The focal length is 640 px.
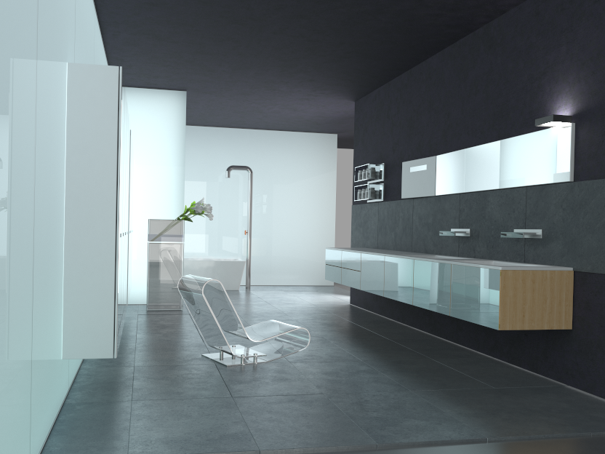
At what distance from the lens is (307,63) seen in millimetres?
9417

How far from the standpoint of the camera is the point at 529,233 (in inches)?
249

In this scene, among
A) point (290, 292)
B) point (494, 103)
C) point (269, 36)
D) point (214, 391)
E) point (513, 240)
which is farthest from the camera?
point (290, 292)

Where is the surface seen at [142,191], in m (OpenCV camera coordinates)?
(-2.78, -0.61, 11.21)

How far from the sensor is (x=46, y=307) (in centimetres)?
399

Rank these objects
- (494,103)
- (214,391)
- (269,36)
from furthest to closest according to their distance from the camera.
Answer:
(269,36) → (494,103) → (214,391)

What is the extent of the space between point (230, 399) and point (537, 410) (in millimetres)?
2408

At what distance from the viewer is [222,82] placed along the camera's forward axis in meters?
10.7

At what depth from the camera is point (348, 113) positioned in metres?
13.3

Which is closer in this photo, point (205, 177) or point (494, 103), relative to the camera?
point (494, 103)

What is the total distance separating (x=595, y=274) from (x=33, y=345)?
4522 mm

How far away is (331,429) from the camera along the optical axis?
4414mm

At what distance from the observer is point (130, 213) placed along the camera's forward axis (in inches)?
343

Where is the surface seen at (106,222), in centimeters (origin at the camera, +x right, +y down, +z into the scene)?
(-148, -3, 485)

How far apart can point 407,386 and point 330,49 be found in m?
4.82

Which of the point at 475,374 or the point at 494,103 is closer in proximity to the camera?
the point at 475,374

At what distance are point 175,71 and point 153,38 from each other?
67.6 inches

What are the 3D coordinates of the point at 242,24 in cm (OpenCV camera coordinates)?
(-71, -240, 767)

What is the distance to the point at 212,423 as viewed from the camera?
4467 mm

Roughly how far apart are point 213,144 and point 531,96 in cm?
981

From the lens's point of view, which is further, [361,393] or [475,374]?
[475,374]

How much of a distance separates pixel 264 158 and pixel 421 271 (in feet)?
29.2

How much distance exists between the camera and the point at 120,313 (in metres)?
5.46
